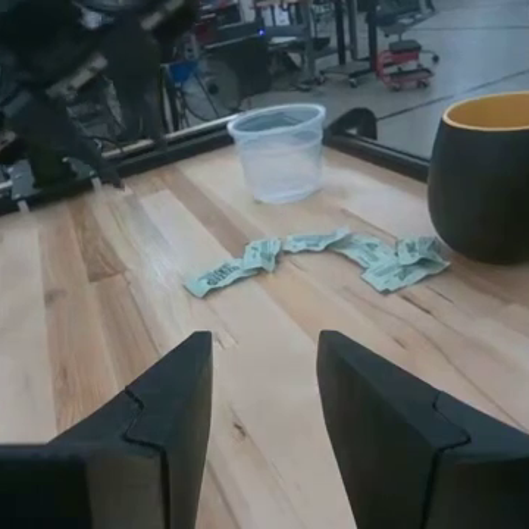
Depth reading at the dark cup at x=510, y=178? 30.4 centimeters
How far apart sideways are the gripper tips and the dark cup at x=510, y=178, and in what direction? 17.5 centimeters right
